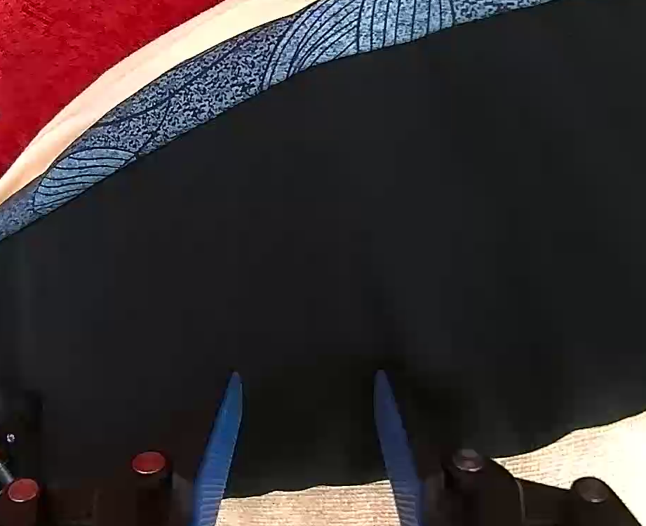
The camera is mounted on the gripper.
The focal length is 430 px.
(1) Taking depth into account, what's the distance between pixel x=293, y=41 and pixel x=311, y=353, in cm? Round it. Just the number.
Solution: 12
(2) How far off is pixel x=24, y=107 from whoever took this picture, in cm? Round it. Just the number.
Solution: 21
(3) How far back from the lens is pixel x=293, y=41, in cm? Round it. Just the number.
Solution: 15
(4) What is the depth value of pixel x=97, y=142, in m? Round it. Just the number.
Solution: 0.19
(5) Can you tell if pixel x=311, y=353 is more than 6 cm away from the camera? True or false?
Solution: true
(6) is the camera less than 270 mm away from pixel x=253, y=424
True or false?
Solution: true
